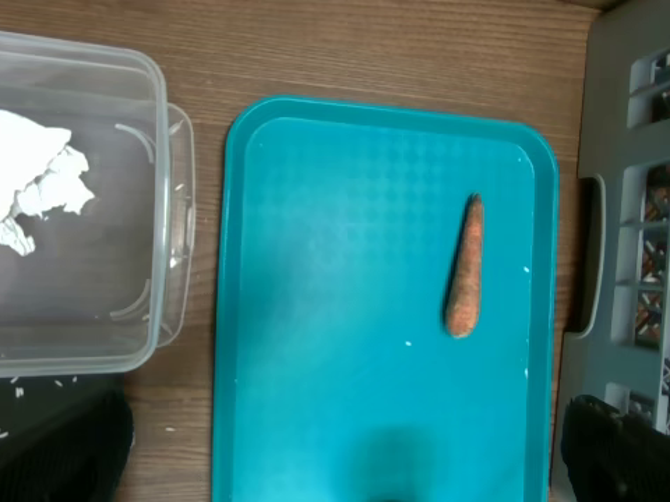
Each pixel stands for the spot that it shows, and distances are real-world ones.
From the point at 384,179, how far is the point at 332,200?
50mm

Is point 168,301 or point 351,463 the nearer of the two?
point 168,301

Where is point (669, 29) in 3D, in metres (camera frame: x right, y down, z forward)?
(0.276, -0.183, 0.363)

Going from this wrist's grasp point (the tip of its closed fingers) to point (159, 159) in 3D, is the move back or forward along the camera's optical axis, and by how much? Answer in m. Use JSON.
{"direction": "forward", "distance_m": 0.170}

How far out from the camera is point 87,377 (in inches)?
13.66

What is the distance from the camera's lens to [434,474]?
406mm

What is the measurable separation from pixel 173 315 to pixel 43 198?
0.405 feet

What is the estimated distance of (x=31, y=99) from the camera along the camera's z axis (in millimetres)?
336

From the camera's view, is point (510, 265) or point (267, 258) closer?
point (267, 258)

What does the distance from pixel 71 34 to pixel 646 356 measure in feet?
1.691

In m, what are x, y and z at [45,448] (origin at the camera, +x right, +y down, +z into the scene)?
(-0.045, 0.030, 0.071)

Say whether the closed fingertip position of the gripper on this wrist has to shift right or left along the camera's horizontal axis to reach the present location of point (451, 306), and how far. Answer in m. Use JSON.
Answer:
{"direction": "right", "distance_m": 0.099}

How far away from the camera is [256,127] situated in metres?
0.372

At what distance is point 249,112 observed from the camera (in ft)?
1.188

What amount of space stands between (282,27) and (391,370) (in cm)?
30.9

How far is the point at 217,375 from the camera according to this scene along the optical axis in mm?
359

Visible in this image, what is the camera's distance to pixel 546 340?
41.8 centimetres

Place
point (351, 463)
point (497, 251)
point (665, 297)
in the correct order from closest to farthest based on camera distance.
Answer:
point (665, 297) → point (351, 463) → point (497, 251)

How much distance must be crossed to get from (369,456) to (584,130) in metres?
0.374

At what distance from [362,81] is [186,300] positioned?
0.781 feet

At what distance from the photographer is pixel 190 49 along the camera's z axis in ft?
1.205

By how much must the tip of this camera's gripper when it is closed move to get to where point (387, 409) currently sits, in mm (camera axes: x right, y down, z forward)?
(44, 105, 301)

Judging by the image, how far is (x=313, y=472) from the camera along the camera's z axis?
1.257ft

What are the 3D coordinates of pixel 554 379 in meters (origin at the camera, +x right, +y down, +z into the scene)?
(0.216, 0.127, 0.437)

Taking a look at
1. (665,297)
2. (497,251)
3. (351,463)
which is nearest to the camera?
(665,297)

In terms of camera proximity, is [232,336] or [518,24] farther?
[518,24]

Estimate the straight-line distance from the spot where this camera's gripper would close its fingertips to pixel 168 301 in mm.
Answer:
294
